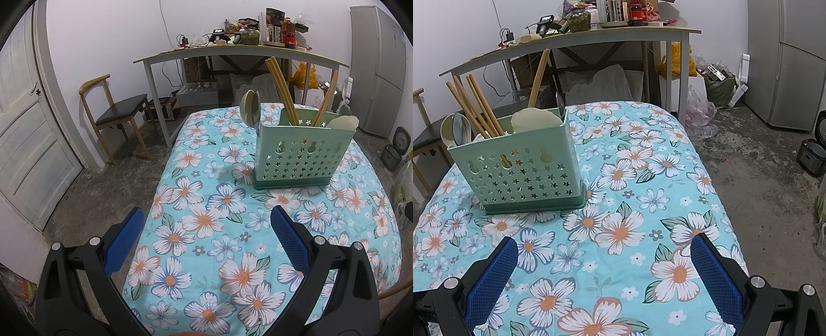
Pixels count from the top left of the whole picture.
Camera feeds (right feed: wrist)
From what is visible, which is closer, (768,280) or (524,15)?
(768,280)

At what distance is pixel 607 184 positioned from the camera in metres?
0.35

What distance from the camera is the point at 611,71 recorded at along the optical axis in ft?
4.24

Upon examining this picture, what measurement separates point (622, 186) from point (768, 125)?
5.998ft

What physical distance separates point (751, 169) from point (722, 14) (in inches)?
60.33

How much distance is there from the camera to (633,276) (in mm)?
225

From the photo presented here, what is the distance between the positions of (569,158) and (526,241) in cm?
13.3

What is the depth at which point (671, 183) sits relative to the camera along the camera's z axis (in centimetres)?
33.8

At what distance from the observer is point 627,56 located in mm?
1616

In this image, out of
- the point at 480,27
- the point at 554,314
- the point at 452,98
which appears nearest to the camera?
the point at 554,314

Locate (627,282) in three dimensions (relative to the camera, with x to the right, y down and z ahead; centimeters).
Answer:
(1.1, 13.0, 22.0)

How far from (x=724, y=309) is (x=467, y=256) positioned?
33.4 cm

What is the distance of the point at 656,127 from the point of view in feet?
1.58

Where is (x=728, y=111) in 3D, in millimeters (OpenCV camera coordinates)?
(994, -515, 1731)

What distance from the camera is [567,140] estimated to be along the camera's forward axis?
256mm

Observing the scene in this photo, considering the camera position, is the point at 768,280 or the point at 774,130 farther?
the point at 774,130

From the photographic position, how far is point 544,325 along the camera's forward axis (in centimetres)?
17.9
